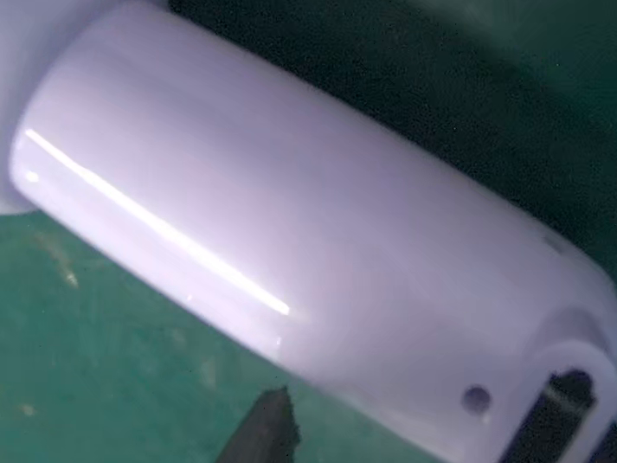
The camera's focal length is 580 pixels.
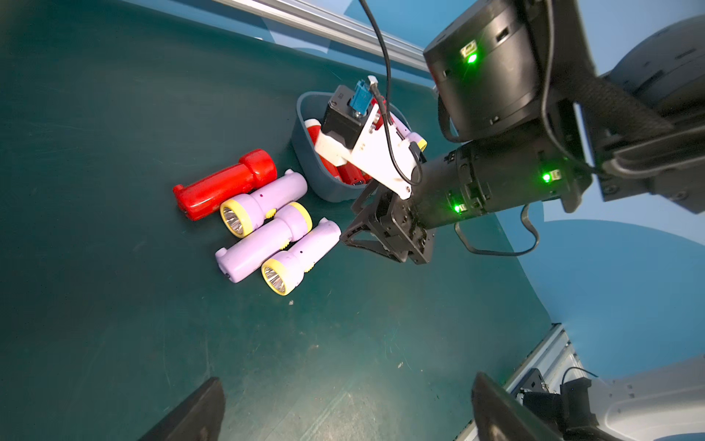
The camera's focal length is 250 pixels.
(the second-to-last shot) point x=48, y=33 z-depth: 8.0 centimetres.
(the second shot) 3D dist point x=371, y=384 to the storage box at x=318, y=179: 27.8 centimetres.
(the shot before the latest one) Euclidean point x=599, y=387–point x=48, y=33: 8.1 centimetres.
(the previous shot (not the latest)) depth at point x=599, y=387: 6.8 centimetres.
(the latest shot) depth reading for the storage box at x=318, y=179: 36.9 centimetres.
